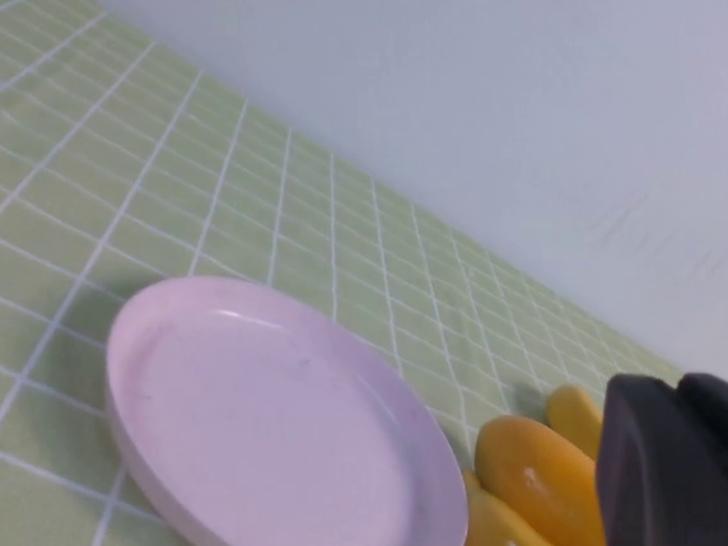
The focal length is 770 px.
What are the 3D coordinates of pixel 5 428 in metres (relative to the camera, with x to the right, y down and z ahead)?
(-0.127, 0.055, 0.278)

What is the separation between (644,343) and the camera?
877mm

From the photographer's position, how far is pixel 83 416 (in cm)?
30.3

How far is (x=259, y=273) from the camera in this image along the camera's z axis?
47.9 centimetres

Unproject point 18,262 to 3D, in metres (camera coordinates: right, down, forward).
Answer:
(-0.157, -0.005, 0.354)

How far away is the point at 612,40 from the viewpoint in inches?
28.44

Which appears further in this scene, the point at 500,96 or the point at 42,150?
the point at 500,96

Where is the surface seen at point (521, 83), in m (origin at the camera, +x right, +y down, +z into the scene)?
(0.151, -0.182, 0.738)

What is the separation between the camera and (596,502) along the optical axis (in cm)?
38.2

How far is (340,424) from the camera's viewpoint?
0.394 m

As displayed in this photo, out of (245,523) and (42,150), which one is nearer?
(245,523)

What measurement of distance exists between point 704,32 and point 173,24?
1.615 feet

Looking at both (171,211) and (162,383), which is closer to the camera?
(162,383)

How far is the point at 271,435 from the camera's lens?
1.165 ft

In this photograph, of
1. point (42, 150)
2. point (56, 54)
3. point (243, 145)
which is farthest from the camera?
point (243, 145)

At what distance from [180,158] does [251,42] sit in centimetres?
21.4

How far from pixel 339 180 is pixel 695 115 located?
360 millimetres

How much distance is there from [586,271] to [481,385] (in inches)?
13.64

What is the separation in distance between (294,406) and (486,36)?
1.522 feet

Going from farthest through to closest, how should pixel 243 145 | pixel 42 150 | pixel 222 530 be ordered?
pixel 243 145 > pixel 42 150 > pixel 222 530

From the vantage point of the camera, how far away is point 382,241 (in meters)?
0.652

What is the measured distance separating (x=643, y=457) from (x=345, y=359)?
13.70 inches

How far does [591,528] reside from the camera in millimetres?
375
